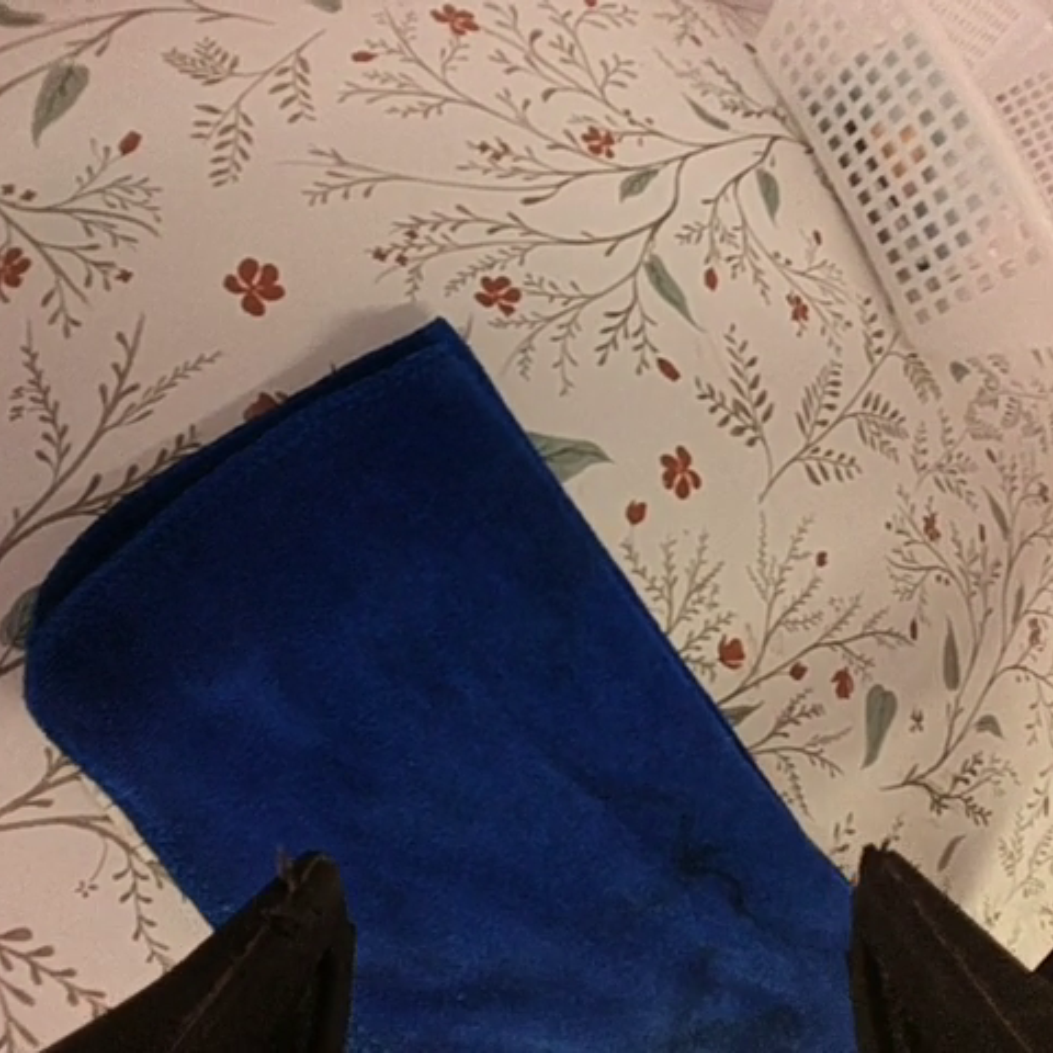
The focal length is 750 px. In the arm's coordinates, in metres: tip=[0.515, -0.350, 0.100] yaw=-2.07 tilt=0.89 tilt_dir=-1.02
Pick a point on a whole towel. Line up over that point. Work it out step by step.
Whole towel: pixel (352, 637)
Spot straight below the gripper: (411, 824)
Error right in the picture ~ -0.016 m
Error up in the picture ~ 0.045 m
Picture right, in the arm's axes = (cos(yaw), sin(yaw)) = (cos(-2.07), sin(-2.07)) = (-0.479, -0.878)
Picture up, in the arm's axes = (-sin(yaw), cos(yaw)) = (0.878, -0.479)
Move = error right * picture right + error up * picture up = -0.016 * (-0.479, -0.878) + 0.045 * (0.878, -0.479) = (0.047, -0.008) m
Target = tip + move = (0.515, -0.350) + (0.047, -0.008) = (0.562, -0.358) m
Distance to move = sqrt(0.047**2 + (-0.008)**2) = 0.048 m
Lined up to begin with (within 0.02 m)? 0.048 >= 0.02, so no
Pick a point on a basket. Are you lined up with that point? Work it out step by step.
Basket: pixel (990, 185)
Spot straight below the gripper: (411, 824)
Error right in the picture ~ 0.184 m
Error up in the picture ~ 0.221 m
Picture right, in the arm's axes = (cos(yaw), sin(yaw)) = (cos(-2.07), sin(-2.07)) = (-0.479, -0.878)
Picture up, in the arm's axes = (-sin(yaw), cos(yaw)) = (0.878, -0.479)
Move = error right * picture right + error up * picture up = 0.184 * (-0.479, -0.878) + 0.221 * (0.878, -0.479) = (0.106, -0.267) m
Target = tip + move = (0.515, -0.350) + (0.106, -0.267) = (0.621, -0.617) m
Distance to move = sqrt(0.106**2 + (-0.267)**2) = 0.287 m
Lined up (within 0.02 m)? 0.287 >= 0.02, so no
